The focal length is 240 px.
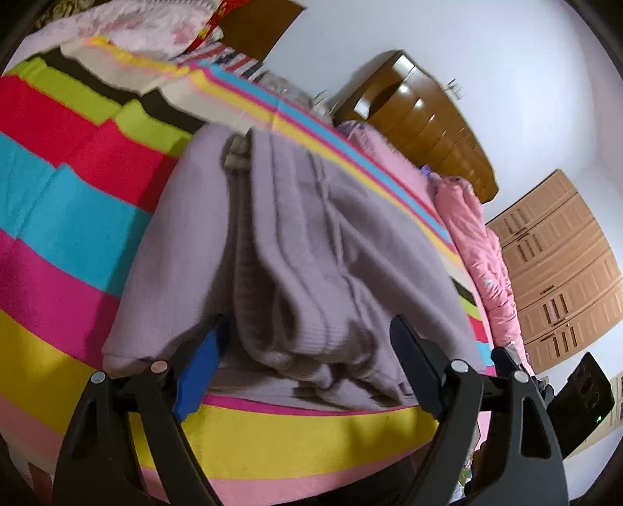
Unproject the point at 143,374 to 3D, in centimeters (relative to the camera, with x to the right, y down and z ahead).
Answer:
(-6.1, 4.3, 6.5)

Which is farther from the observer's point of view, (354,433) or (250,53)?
(250,53)

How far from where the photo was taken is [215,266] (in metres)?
0.13

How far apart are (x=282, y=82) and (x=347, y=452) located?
60.96 inches

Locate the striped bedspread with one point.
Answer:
(70, 218)

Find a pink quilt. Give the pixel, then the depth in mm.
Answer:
(479, 249), 1065 mm

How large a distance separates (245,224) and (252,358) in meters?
0.08

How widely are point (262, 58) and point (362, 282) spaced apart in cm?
152.8

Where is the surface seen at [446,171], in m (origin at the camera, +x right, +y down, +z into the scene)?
(1.109, -0.699, 1.646)

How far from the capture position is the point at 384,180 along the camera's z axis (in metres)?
0.51

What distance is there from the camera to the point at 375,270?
15.6cm

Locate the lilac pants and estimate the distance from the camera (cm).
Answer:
(296, 249), 13.4 cm

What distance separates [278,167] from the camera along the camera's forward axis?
0.16 m

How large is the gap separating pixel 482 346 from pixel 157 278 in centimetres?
65.0

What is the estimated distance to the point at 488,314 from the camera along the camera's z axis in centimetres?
97.6

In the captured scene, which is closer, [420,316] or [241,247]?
[241,247]

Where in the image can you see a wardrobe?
(557, 265)

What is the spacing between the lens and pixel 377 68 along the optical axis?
1.16 m

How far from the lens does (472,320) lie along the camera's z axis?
477 mm

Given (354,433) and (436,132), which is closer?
(354,433)

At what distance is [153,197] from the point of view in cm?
14.3
